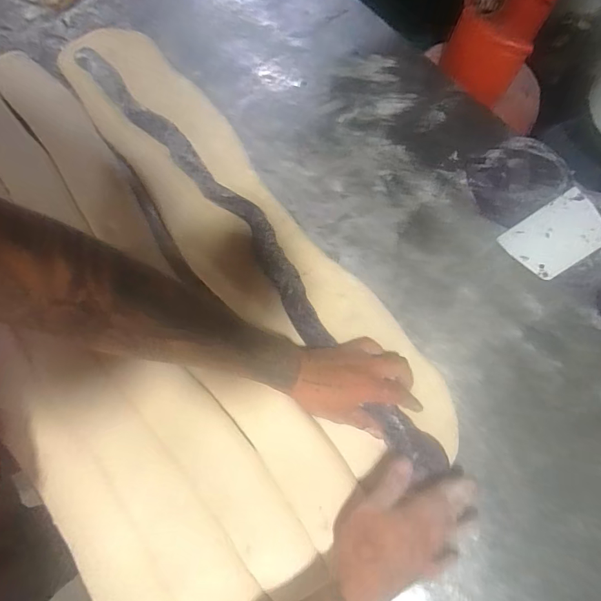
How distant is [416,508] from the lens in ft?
1.420

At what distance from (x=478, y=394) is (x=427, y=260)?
0.655 feet

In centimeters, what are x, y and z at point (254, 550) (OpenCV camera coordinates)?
(-4.9, 27.0, 45.4)

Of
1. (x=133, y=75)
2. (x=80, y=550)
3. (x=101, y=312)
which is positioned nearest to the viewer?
(x=101, y=312)

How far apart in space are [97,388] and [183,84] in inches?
20.36

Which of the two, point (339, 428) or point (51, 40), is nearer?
point (339, 428)

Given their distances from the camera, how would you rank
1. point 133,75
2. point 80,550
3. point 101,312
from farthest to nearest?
1. point 133,75
2. point 80,550
3. point 101,312

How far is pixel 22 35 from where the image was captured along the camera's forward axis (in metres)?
0.769

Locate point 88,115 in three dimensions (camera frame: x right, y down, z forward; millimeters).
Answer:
(-338, -294, 701)

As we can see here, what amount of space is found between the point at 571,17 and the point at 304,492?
1.145 metres

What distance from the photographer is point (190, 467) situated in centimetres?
48.9

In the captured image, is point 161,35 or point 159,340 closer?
point 159,340

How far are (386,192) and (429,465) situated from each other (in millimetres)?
400

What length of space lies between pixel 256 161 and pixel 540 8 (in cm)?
68.5

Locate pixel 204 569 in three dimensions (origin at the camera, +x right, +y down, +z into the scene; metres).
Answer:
(-0.101, 0.284, 0.446)

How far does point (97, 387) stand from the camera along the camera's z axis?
512mm

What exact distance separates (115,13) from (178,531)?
867 millimetres

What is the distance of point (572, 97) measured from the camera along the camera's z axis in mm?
1062

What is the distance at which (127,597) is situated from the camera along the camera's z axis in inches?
17.22

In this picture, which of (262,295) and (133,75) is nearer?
(262,295)

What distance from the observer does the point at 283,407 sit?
519 millimetres

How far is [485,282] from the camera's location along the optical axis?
0.601m

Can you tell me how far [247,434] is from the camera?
19.98 inches
